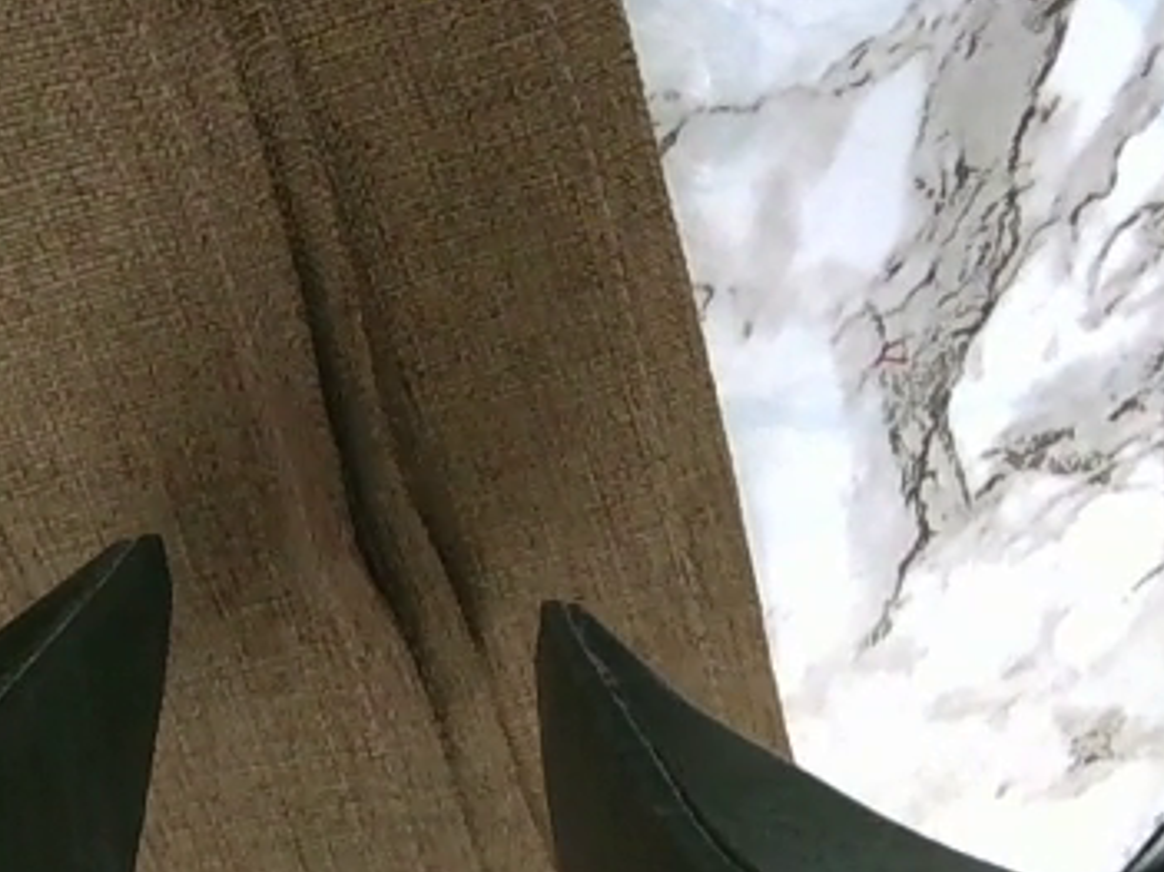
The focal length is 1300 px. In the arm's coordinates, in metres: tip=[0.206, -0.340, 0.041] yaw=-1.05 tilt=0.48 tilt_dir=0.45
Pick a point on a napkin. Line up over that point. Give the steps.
Napkin: at (349, 422)
Spot straight below the gripper: (338, 558)
Error right in the picture ≈ 0.002 m
Error up in the picture ≈ 0.019 m
Picture right, in the arm's axes = (cos(yaw), sin(yaw)) = (cos(-1.05), sin(-1.05)) = (0.498, -0.867)
Picture up, in the arm's axes = (-sin(yaw), cos(yaw)) = (0.867, 0.498)
Move = error right × picture right + error up × picture up = 0.002 × (0.498, -0.867) + 0.019 × (0.867, 0.498) = (0.017, 0.008) m
New position = tip + move = (0.206, -0.340) + (0.017, 0.008) = (0.223, -0.332) m
Distance to move = √(0.017² + 0.008²) = 0.019 m
Lined up before the move (within 0.02 m)? 0.019 < 0.02, so yes
